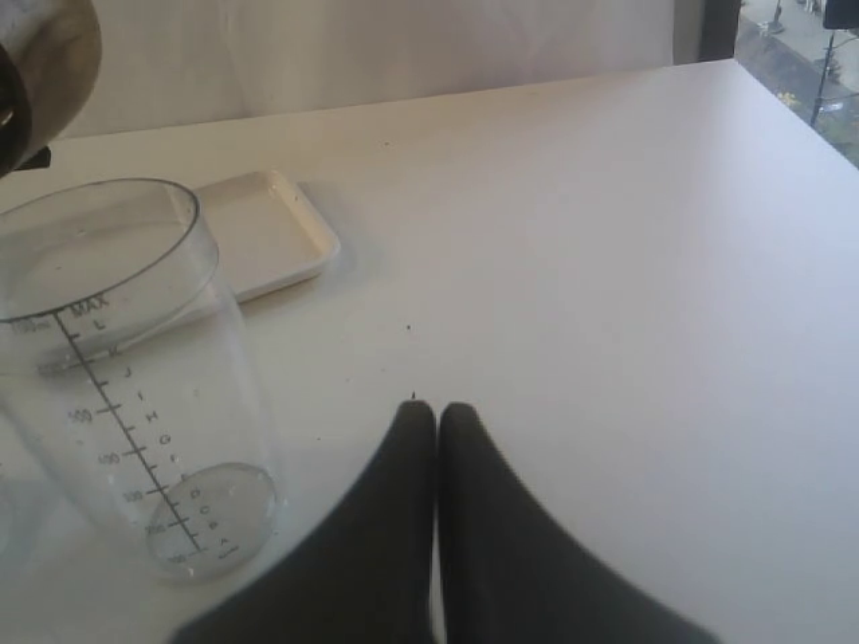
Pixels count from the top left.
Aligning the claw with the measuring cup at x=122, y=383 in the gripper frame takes 3.8 inches to the left and 1.0 inches down.
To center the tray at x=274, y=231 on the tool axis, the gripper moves 4.7 inches to the left and 2.5 inches down.
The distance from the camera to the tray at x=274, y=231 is 20.6 inches.
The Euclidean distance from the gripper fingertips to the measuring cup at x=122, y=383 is 5.2 inches.
